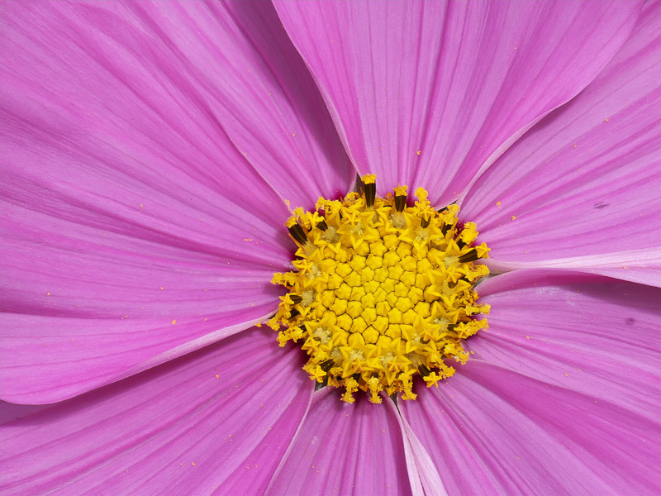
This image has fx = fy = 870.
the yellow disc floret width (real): 1.4 centimetres
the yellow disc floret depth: 5.6 centimetres
